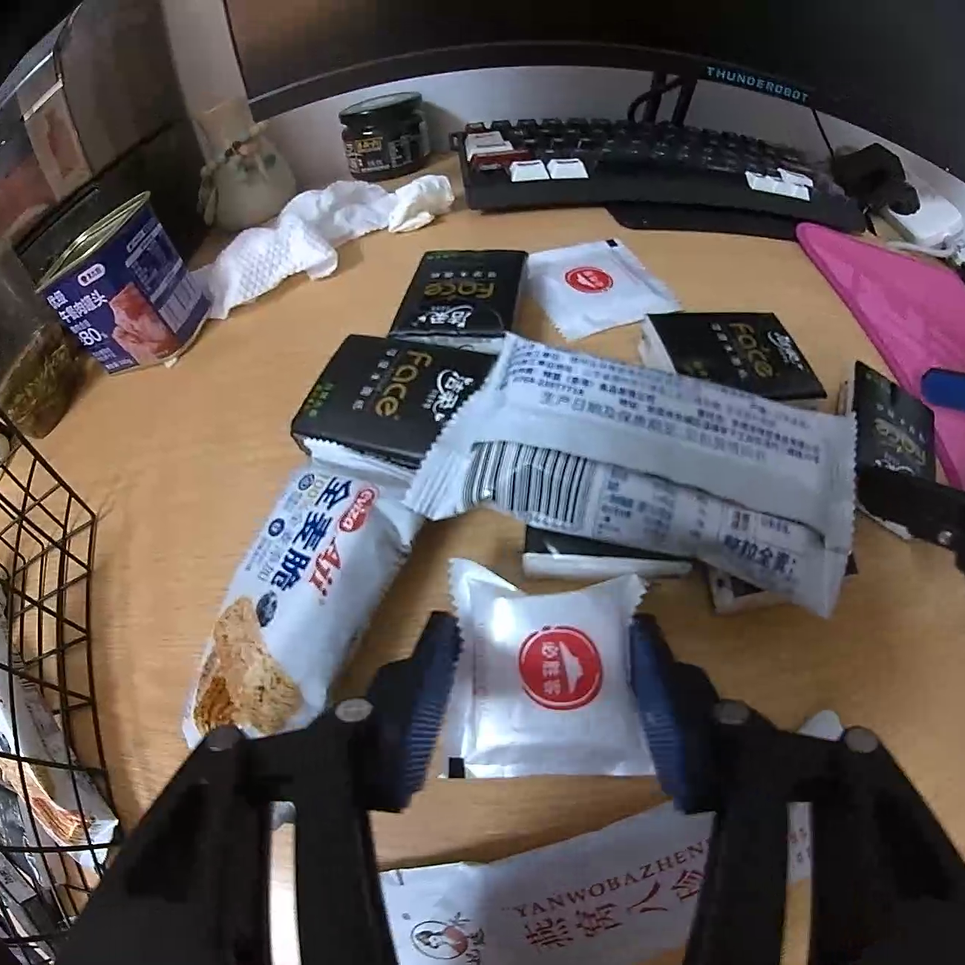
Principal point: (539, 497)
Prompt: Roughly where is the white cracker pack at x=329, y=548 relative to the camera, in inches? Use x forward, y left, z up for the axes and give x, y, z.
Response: (4.2, 2.1, -0.4)

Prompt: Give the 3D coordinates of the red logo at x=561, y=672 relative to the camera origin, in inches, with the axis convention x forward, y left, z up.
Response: (4.2, -0.2, -1.6)

